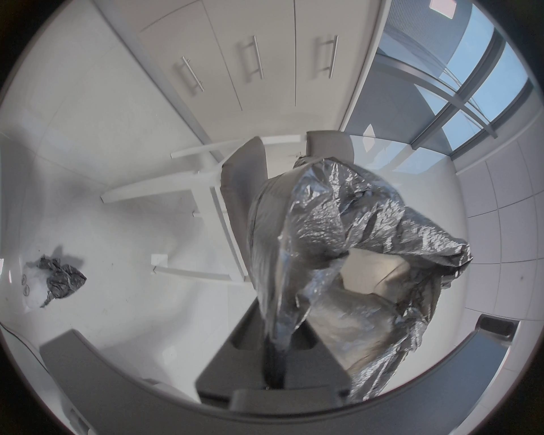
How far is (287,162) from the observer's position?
0.97 meters

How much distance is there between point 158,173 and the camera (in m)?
0.50

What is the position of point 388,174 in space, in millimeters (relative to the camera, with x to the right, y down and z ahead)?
(1205, -453, 1236)

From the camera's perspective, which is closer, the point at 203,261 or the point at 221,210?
the point at 221,210

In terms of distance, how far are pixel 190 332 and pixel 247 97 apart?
117.0cm

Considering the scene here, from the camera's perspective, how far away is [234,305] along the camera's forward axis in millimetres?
1152

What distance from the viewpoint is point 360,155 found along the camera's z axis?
1267 millimetres

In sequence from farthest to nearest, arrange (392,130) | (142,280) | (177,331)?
(392,130)
(177,331)
(142,280)

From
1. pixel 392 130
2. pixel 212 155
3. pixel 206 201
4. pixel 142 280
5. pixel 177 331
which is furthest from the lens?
pixel 392 130

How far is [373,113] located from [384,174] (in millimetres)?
600

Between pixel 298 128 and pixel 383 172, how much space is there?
1.16 m

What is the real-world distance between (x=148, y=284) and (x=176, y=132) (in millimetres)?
685

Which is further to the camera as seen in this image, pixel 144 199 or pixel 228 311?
pixel 228 311

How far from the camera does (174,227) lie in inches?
23.88

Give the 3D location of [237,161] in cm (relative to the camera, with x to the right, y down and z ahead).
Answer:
(-5.6, -9.4, 23.1)

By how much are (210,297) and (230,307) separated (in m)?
0.35

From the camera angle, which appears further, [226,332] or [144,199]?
[226,332]

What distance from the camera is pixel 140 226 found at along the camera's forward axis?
0.42 m

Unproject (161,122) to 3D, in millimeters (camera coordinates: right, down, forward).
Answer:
(-473, -410, 466)

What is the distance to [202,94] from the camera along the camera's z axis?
43.0 cm

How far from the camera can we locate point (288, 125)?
24.24 inches

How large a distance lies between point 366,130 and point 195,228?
68.68 inches

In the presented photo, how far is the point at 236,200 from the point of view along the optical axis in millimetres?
227
